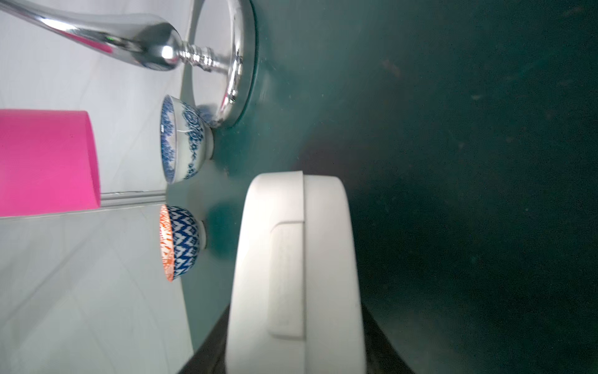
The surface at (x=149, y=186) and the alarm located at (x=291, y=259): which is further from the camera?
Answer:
The surface at (x=149, y=186) is the farther one.
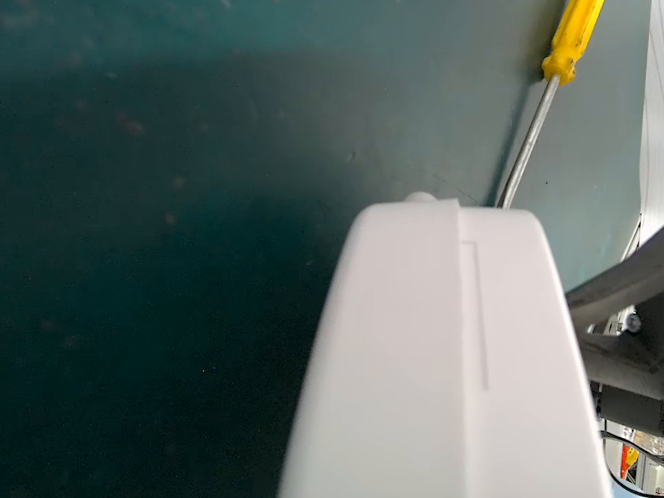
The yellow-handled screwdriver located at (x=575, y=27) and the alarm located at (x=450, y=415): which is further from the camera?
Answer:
The yellow-handled screwdriver is the farther one.
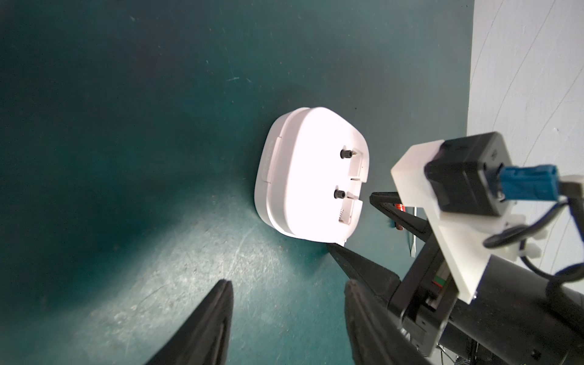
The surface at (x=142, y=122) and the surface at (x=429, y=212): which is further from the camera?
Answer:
The surface at (x=429, y=212) is the farther one.
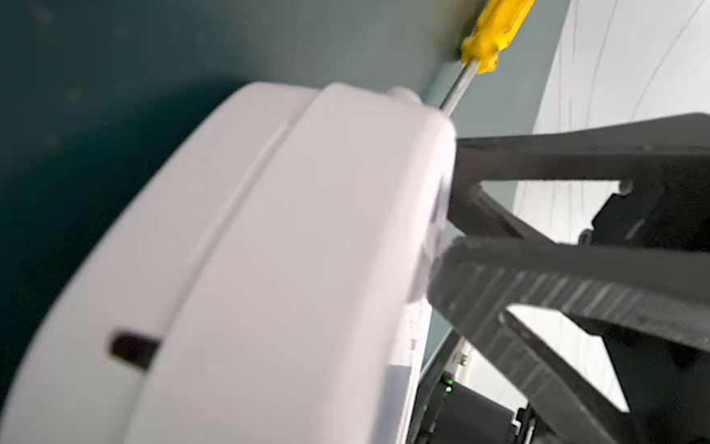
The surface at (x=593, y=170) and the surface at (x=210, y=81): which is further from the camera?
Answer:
The surface at (x=593, y=170) is the farther one.
